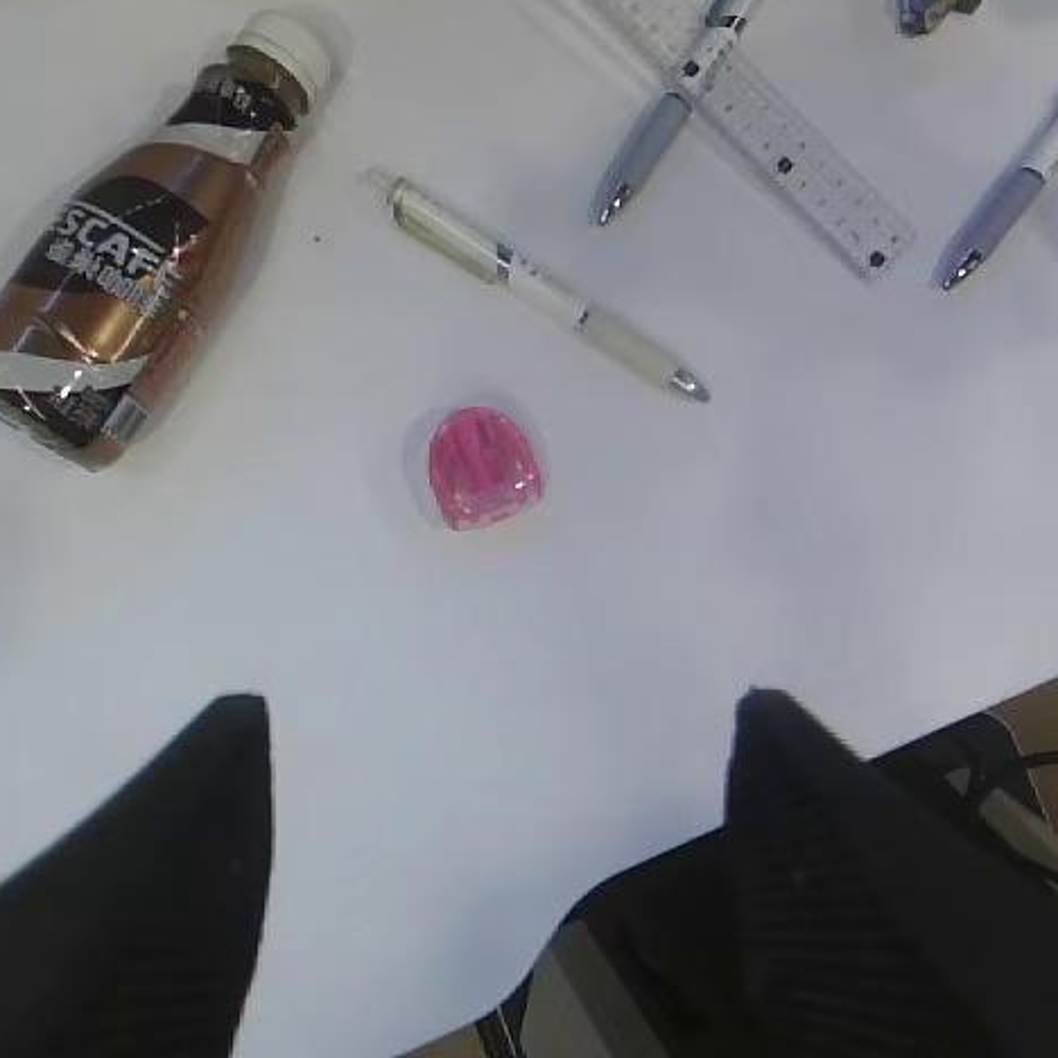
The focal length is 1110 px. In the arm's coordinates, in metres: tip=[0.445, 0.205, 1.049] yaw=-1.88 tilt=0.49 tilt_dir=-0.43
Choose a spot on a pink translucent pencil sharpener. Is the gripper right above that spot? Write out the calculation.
Pink translucent pencil sharpener: pixel (487, 480)
Where the gripper would land: (436, 661)
Offset right in the picture: about 0.016 m
Offset up in the picture: about 0.064 m
Picture right, in the arm's axes = (cos(yaw), sin(yaw)) = (cos(-1.88), sin(-1.88)) = (-0.304, -0.953)
Picture up, in the arm's axes = (-sin(yaw), cos(yaw)) = (0.953, -0.304)
Move = offset right * picture right + offset up * picture up = 0.016 * (-0.304, -0.953) + 0.064 * (0.953, -0.304) = (0.056, -0.035) m
Goal = tip + move = (0.445, 0.205) + (0.056, -0.035) = (0.501, 0.170) m
Length of the move = sqrt(0.056^2 + (-0.035)^2) = 0.066 m
Lined up (within 0.02 m)? 0.066 >= 0.02, so no
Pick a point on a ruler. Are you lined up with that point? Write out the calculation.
Ruler: pixel (652, 16)
Where the gripper would land: (436, 661)
Offset right in the picture: about 0.077 m
Offset up in the picture: about 0.244 m
Picture right, in the arm's axes = (cos(yaw), sin(yaw)) = (cos(-1.88), sin(-1.88)) = (-0.304, -0.953)
Picture up, in the arm's axes = (-sin(yaw), cos(yaw)) = (0.953, -0.304)
Move = offset right * picture right + offset up * picture up = 0.077 * (-0.304, -0.953) + 0.244 * (0.953, -0.304) = (0.209, -0.148) m
Goal = tip + move = (0.445, 0.205) + (0.209, -0.148) = (0.654, 0.057) m
Length of the move = sqrt(0.209^2 + (-0.148)^2) = 0.256 m
Lined up (within 0.02 m)? 0.256 >= 0.02, so no
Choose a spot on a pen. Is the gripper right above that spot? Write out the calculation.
Pen: pixel (421, 215)
Where the gripper would land: (436, 661)
Offset right in the picture: about -0.008 m
Offset up in the picture: about 0.161 m
Picture right, in the arm's axes = (cos(yaw), sin(yaw)) = (cos(-1.88), sin(-1.88)) = (-0.304, -0.953)
Picture up, in the arm's axes = (-sin(yaw), cos(yaw)) = (0.953, -0.304)
Move = offset right * picture right + offset up * picture up = -0.008 * (-0.304, -0.953) + 0.161 * (0.953, -0.304) = (0.156, -0.041) m
Goal = tip + move = (0.445, 0.205) + (0.156, -0.041) = (0.601, 0.164) m
Length of the move = sqrt(0.156^2 + (-0.041)^2) = 0.161 m
Lined up (within 0.02 m)? 0.161 >= 0.02, so no
